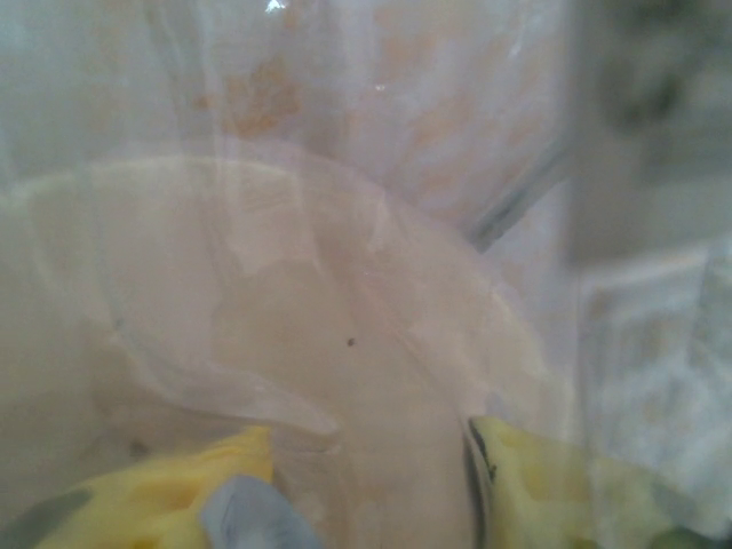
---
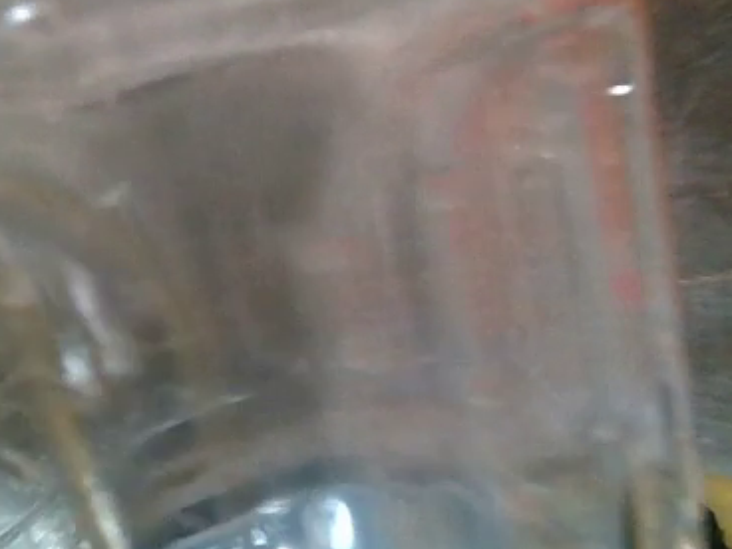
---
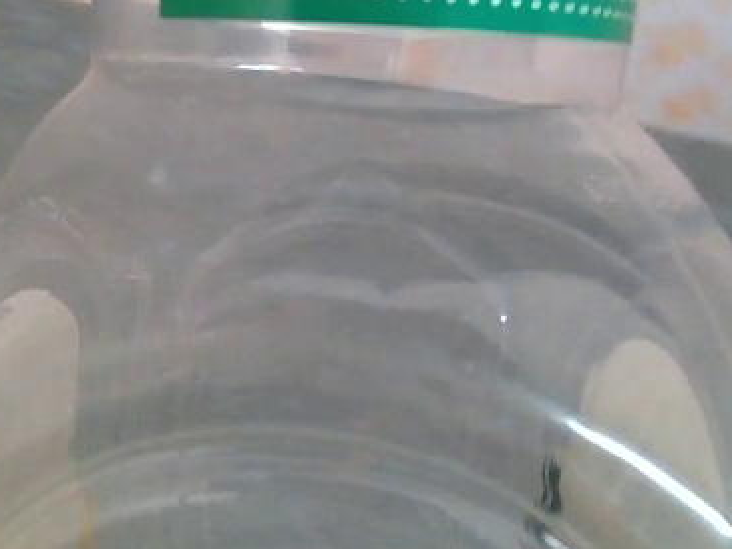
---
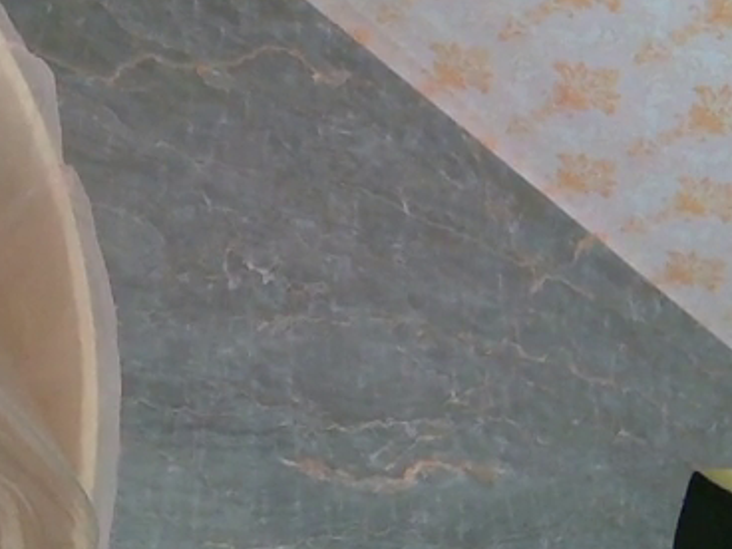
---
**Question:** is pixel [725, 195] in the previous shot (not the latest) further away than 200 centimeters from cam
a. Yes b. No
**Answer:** b

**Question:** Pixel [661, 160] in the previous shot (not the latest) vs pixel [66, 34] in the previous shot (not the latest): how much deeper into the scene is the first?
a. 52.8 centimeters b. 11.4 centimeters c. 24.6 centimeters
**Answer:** c

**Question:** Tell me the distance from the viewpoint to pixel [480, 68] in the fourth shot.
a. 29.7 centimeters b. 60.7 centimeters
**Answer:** b

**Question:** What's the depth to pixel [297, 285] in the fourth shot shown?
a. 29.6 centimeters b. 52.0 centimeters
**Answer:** b

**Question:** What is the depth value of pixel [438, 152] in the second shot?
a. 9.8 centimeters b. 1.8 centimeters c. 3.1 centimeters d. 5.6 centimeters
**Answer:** a

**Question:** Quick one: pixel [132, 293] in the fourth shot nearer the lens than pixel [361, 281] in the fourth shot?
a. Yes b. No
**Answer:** a

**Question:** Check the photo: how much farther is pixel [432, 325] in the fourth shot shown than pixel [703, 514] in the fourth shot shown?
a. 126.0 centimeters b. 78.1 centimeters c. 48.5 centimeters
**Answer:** c

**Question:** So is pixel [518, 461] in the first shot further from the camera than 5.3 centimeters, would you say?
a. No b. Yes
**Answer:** b

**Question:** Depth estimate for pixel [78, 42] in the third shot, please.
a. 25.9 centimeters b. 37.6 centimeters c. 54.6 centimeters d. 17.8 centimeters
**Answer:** c

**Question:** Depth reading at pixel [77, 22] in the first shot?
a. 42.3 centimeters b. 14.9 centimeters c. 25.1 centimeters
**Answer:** b

